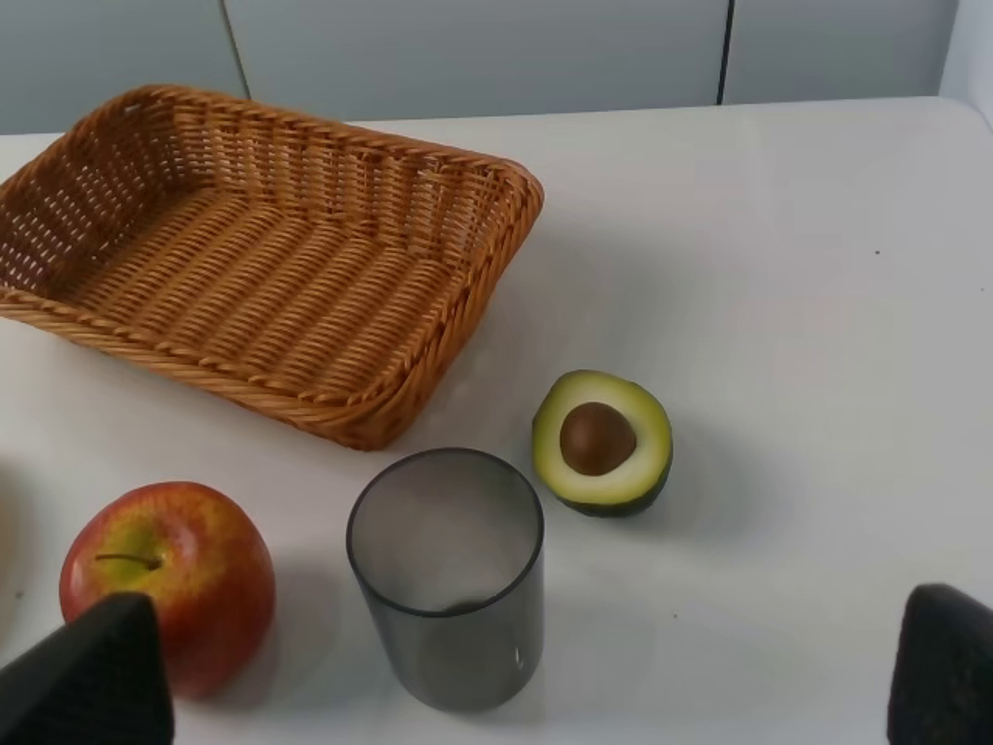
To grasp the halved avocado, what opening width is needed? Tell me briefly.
6.9 cm or so.

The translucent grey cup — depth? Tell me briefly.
I'd say 40.2 cm.

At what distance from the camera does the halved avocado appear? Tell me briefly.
Its depth is about 41.5 cm.

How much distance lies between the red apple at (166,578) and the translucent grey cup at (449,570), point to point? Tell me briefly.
Straight line: 11.4 cm.

